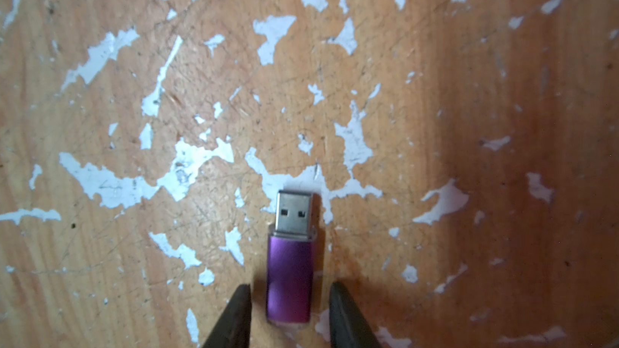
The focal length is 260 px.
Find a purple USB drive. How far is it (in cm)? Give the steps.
Pixel: (292, 233)
Opposite edges: (286, 324), (295, 192)
Apparent size = sqrt((295 - 286)**2 + (324 - 192)**2) = 132 px
Physical size ~ 4.8 cm
Depth = focal length * physical size / apparent size = 260 * 4.8 / 132 = 9.5 cm
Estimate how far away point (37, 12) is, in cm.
9.4
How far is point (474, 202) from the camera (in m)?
0.09
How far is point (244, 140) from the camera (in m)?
0.09
